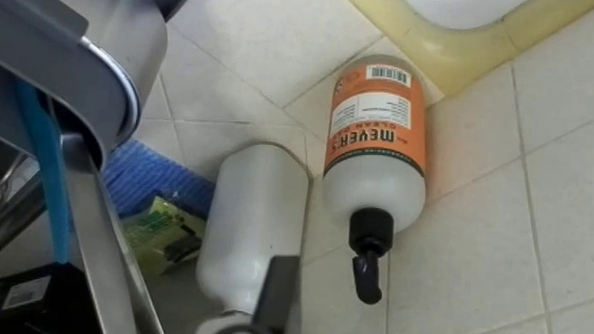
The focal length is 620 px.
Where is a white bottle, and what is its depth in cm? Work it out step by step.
Location: (373, 162)
Opposite edges: (324, 180), (424, 180)
Size in the image = 424 - 324 = 100 px
Physical size ~ 6.3 cm
Depth = focal length * physical size / size in the image = 620 * 6.3 / 100 = 39.1 cm
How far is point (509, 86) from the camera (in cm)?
42.4
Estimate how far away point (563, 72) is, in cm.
39.3
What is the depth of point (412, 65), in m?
0.448
